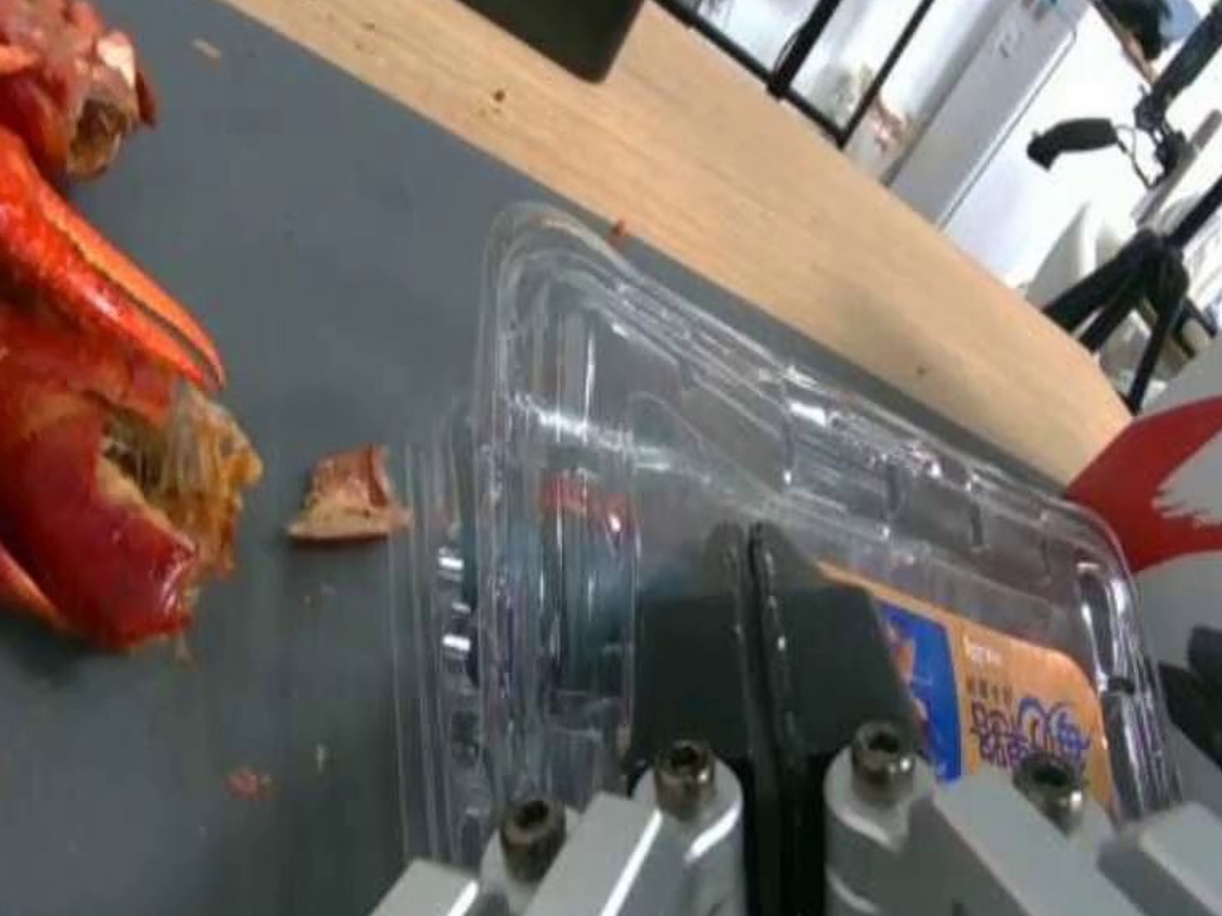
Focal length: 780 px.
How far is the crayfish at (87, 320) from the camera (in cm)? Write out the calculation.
True size ≈ 9.4 cm
Edges: (87, 5), (87, 639)
Size in the image = 639 - 5 = 634 px
Depth = focal length · true size / size in the image = 780 · 9.4 / 634 = 11.6 cm
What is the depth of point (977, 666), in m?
0.198
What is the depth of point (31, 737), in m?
0.103
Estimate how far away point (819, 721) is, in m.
0.108
